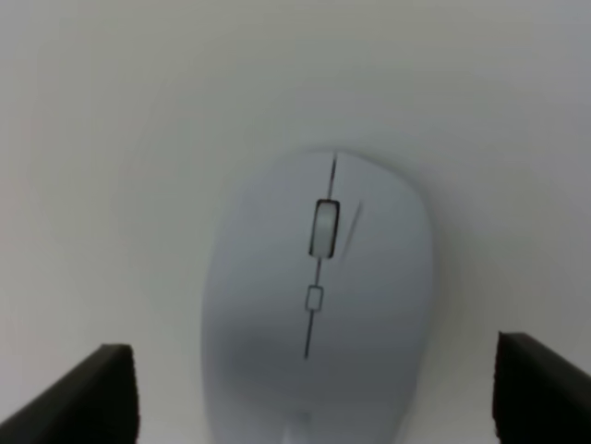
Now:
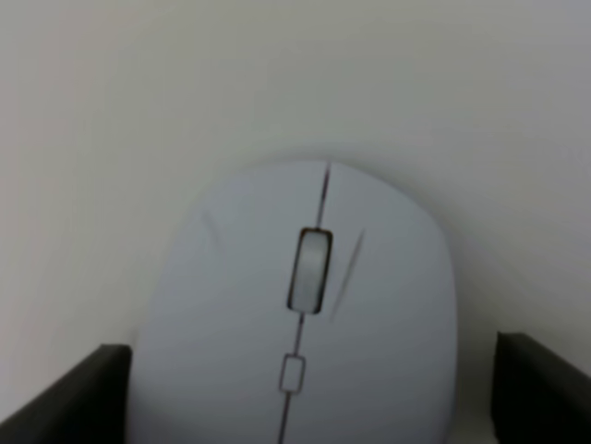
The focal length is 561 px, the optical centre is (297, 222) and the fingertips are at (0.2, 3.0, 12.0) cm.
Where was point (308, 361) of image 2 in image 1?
[325, 290]
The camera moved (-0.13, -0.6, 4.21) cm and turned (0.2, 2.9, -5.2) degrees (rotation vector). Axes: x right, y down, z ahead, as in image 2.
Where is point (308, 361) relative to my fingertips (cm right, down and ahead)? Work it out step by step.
Match in image 1: (325, 290)
Lens distortion: small
Without the rotation = (325, 290) rotated by (-0.2, -2.9, 5.2) degrees = (290, 293)
Disparity in y = 293 - 361 = -68 px
Pixels from centre = 293 - 222 = 71 px
Depth = (focal length × move down - pixels from centre × move ahead) / disparity = (561 × (-0.6) - 71 × 4.21) / (-68) = (-336.6 - 298.91) / (-68) = -635.51 / (-68) = 9.3 cm
Right of the camera = (x - centre x) × depth / focal length = (308 - 297) × 9.3 / 561 = 0.2 cm
Down from the camera = (y - centre y) × depth / focal length = (361 - 222) × 9.3 / 561 = 2.3 cm
From the fingertips = (right, down, depth) - fingertips = (0.2, 2.3, 9.3) - (0.2, 3.0, 12.0) = (0.0, -0.7, -2.7) cm
Is that point where the fingertips would close? maybe
